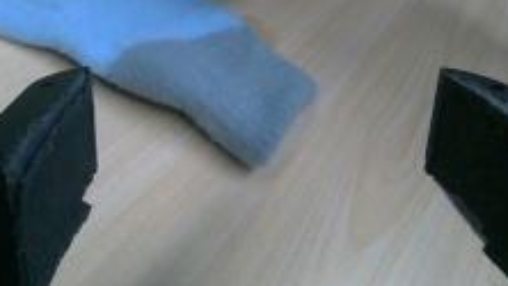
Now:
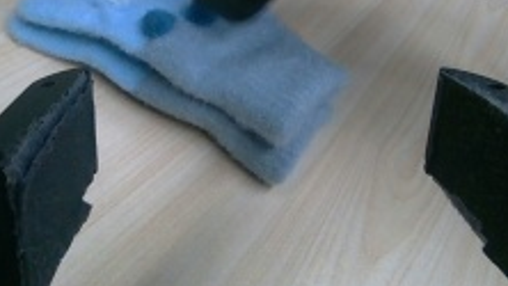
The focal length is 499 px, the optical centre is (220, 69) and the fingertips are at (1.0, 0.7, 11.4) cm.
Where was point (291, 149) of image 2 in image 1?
[274, 130]
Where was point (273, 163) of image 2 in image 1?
[255, 145]
